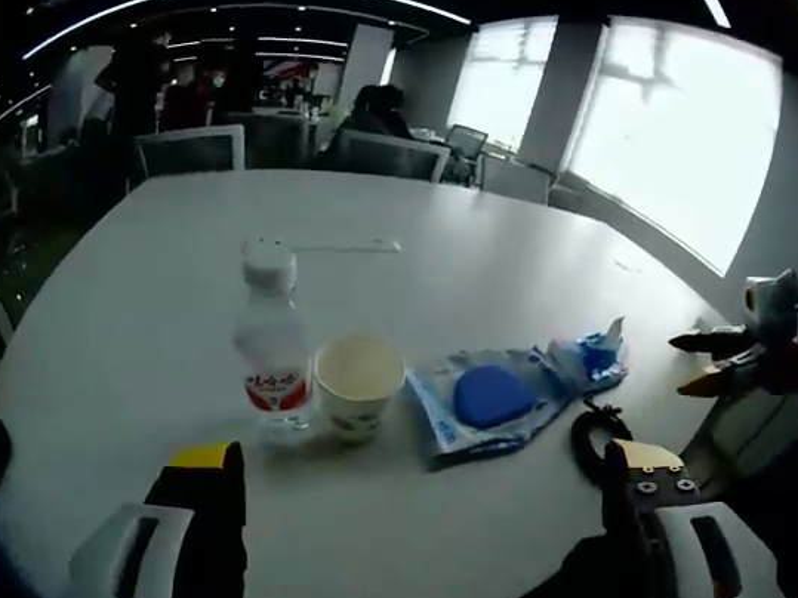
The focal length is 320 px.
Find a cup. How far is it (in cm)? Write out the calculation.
Location: (359, 369)
Edge pixels: (341, 339), (381, 419)
Size in pixels = sqrt((381 - 341)**2 + (419 - 339)**2) = 89 px
Real size ~ 7.6 cm
Depth = focal length * real size / size in pixels = 320 * 7.6 / 89 = 27.3 cm
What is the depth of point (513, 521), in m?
0.232
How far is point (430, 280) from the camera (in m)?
0.523
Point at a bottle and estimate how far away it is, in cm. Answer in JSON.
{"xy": [270, 336], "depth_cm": 17.4}
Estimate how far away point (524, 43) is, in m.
2.845
